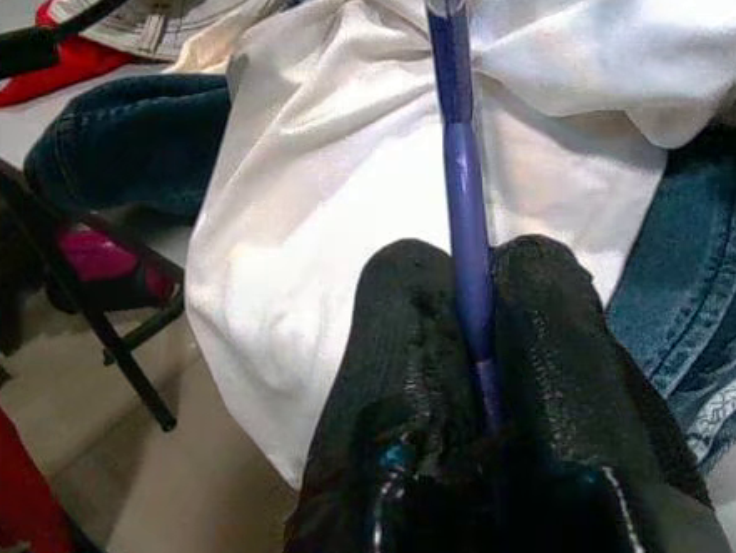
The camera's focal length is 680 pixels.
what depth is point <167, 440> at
46.1 in
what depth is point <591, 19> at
7.5 in
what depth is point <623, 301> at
7.9 in
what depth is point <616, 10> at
7.2 in
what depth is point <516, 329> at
2.8 in
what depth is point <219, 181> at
10.9 in
